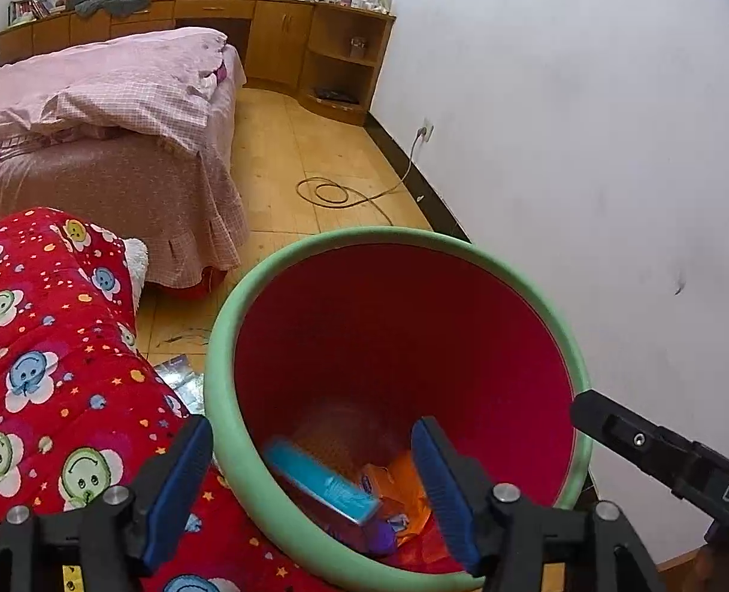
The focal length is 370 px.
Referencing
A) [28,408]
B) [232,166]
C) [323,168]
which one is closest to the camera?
[28,408]

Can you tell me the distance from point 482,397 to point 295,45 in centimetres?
274.5

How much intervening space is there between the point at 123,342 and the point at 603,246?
93.6 centimetres

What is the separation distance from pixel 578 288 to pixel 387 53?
1.816 metres

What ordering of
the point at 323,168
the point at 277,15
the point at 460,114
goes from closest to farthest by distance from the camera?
the point at 460,114 < the point at 323,168 < the point at 277,15

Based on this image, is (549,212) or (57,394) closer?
(57,394)

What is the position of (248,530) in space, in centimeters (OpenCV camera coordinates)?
(-4.4, 9.3, 11.9)

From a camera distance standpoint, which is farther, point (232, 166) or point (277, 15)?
point (277, 15)

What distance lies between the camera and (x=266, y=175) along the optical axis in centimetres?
148.0

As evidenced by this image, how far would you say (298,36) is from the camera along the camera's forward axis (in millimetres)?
2143

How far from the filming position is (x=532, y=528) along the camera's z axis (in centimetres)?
6.2

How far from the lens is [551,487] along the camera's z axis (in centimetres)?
18.8

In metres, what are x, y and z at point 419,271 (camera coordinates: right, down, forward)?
(0.043, -0.019, 0.288)

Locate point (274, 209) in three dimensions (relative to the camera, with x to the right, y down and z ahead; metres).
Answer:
(-0.324, -0.320, 1.296)

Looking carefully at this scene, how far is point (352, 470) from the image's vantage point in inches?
13.91

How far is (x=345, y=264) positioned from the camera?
0.874ft

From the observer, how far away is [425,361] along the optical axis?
13.37 inches

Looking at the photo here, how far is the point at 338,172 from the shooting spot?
5.414 ft

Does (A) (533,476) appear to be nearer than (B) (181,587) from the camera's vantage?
No

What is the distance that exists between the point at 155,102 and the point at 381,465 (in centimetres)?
70.9

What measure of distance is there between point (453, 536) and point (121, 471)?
13.2cm

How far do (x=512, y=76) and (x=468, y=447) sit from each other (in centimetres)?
117.5

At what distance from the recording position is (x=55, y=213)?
245 millimetres
